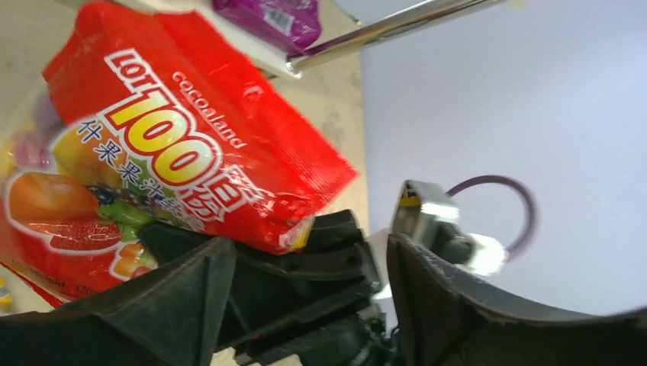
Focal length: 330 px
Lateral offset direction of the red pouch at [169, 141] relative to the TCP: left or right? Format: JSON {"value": "left"}
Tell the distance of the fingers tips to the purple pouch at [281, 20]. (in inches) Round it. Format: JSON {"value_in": 13}
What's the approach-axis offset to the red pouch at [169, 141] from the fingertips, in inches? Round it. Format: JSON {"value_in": 1}
